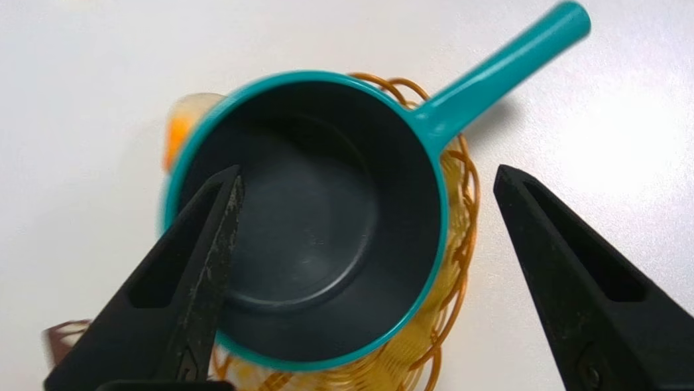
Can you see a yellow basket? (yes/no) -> yes
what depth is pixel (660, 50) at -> about 22.9 cm
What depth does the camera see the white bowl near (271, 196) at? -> I don't see any white bowl in this image.
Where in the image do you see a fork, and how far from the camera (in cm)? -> The camera can't see the fork from here.
